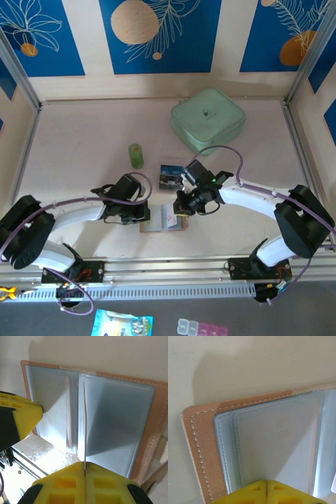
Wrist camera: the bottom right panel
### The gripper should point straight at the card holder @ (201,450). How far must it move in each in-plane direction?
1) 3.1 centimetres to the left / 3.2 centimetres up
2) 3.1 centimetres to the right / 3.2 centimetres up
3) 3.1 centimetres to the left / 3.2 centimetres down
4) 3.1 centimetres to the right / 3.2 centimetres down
1

